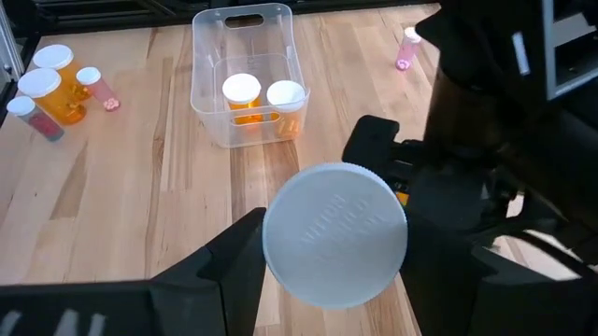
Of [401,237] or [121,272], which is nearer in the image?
[401,237]

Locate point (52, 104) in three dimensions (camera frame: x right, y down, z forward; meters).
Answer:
(-0.328, -0.082, 0.388)

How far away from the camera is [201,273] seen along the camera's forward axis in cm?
6.1

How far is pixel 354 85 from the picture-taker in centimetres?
46.9

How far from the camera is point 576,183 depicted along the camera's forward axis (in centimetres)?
12.3

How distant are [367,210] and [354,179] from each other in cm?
1.0

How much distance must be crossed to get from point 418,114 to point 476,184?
294 millimetres

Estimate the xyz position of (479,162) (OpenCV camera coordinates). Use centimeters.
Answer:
(9.8, -0.3, 16.9)

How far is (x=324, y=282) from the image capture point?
3.68 inches

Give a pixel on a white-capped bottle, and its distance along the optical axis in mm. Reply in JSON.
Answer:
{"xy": [334, 232], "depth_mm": 92}

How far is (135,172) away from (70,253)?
11.3 centimetres

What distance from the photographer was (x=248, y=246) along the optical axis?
77mm

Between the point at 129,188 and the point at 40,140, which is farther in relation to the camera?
the point at 40,140

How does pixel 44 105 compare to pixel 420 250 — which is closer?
pixel 420 250

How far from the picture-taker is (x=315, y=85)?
0.468 m

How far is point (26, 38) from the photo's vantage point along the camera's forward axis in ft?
1.667

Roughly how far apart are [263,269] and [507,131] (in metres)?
0.132

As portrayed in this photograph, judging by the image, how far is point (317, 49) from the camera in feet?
1.673
